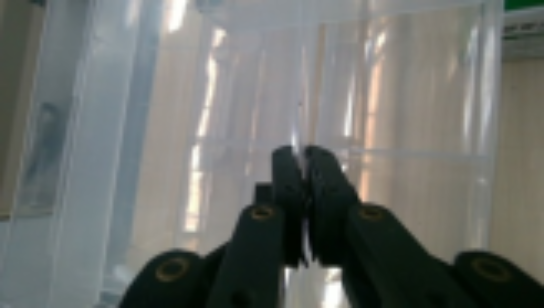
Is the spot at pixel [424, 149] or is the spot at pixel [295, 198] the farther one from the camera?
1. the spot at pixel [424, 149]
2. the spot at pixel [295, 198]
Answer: 1.
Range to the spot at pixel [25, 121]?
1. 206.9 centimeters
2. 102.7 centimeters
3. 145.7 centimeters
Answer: 2.
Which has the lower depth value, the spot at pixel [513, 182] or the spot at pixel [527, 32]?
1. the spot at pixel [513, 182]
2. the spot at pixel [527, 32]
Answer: 2.
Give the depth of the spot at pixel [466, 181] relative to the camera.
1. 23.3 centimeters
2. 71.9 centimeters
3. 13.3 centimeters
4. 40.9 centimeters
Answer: 1.
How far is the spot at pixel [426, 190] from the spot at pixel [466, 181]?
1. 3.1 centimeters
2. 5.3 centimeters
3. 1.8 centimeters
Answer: 1.
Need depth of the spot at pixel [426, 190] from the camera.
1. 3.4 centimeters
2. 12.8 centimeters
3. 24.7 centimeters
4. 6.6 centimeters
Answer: 3.
